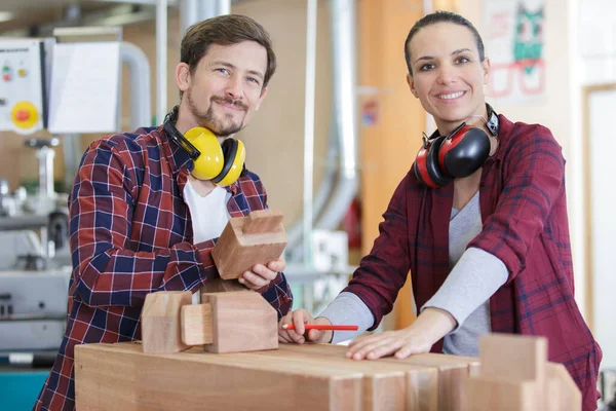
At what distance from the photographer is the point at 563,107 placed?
5234mm

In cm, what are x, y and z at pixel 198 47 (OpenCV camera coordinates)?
(-23, -33, 167)

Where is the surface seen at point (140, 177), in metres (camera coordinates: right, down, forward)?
(-0.33, -0.06, 1.56)

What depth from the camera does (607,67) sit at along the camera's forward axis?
16.8 ft

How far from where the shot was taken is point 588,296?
5.20 m

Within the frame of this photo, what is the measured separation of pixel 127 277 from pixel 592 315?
440cm

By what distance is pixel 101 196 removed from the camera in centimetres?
148

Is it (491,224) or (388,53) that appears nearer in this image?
(491,224)

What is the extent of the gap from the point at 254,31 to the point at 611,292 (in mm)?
4164

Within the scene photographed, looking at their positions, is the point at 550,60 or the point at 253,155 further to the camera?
the point at 253,155

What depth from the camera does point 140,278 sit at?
4.61 ft

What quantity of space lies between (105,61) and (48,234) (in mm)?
758

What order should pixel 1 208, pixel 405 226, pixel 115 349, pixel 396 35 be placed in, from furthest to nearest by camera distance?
pixel 396 35, pixel 1 208, pixel 405 226, pixel 115 349

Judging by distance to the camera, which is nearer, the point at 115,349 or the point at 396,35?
the point at 115,349

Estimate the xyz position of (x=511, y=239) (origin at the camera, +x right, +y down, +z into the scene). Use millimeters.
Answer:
(337, 57, 1313)

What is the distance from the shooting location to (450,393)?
3.52ft

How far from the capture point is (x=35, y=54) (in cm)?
283

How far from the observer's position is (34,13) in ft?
26.0

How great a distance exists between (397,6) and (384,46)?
0.33 metres

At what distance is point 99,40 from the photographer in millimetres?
2834

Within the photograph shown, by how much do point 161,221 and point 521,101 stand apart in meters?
4.34

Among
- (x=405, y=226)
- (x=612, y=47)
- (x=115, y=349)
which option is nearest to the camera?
(x=115, y=349)

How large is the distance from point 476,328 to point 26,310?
1773 mm
